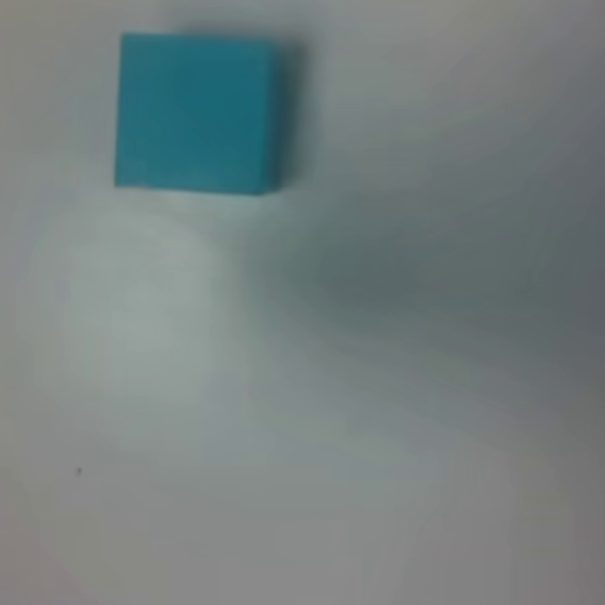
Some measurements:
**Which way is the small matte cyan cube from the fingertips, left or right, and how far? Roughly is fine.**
The lateral offset of the small matte cyan cube from the gripper fingertips is 0.01 meters left.

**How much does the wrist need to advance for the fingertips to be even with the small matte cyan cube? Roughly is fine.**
Projected onto the approach axis, the distance from the fingertips to the small matte cyan cube comes to 0.13 meters.

